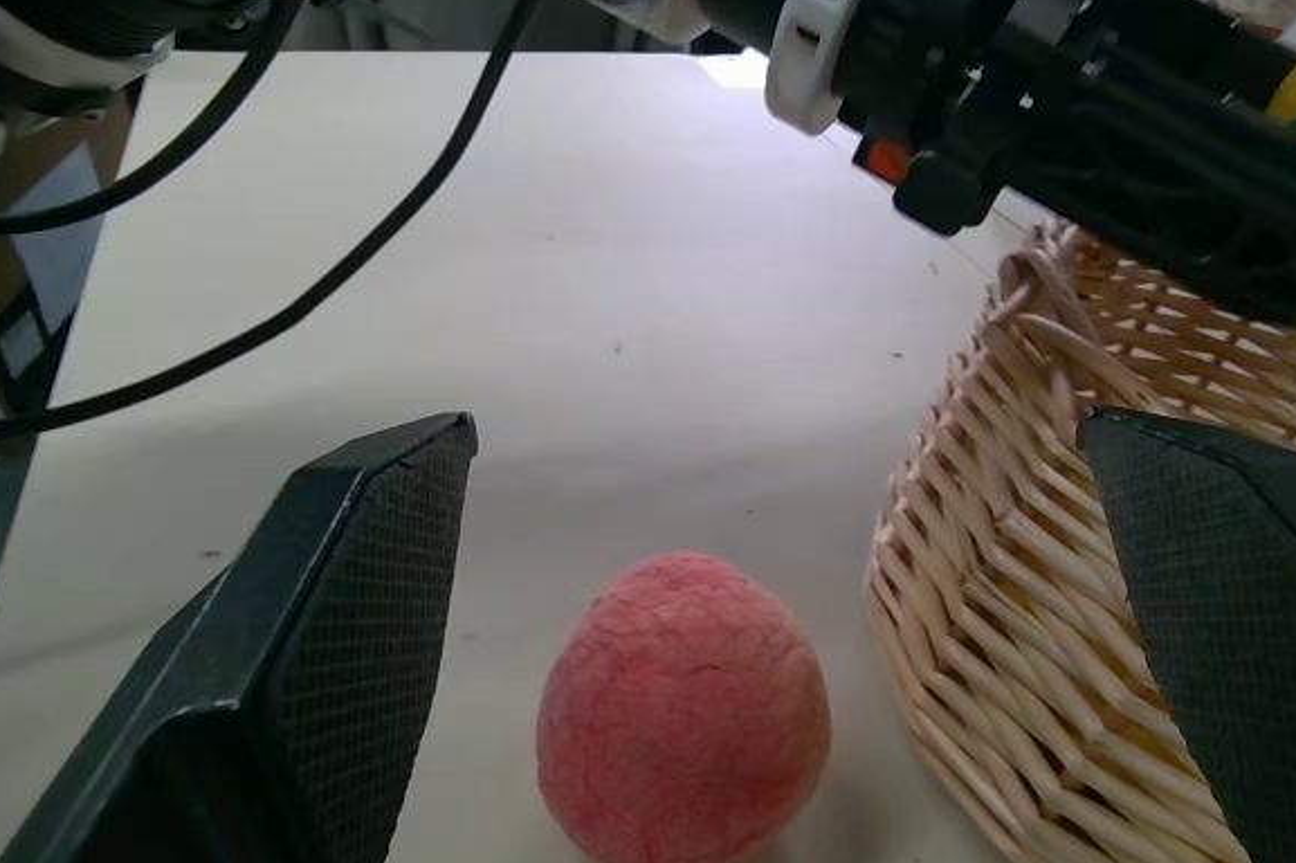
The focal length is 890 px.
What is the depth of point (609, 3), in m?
0.161
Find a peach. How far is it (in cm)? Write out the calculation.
Location: (681, 718)
Edge pixels: (598, 859), (769, 593)
Span in pixels = sqrt((769 - 598)**2 + (859 - 593)**2) = 316 px
Actual span ~ 5.9 cm
Depth = focal length * actual span / span in pixels = 890 * 5.9 / 316 = 16.6 cm
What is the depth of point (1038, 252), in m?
0.171
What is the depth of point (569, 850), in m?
0.186
